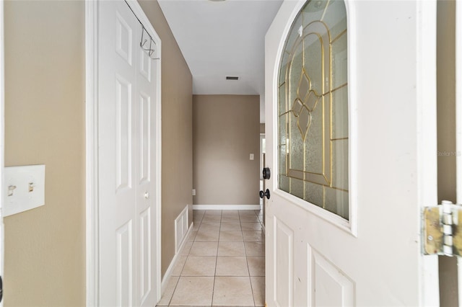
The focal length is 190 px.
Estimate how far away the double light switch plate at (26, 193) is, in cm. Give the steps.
Edge pixels: (24, 165), (24, 211)
Physical size ≈ 12.3 cm
Size in the image = 211 - 165 = 46 px
Distance = focal length * physical size / size in the image = 190 * 12.3 / 46 = 50.8 cm
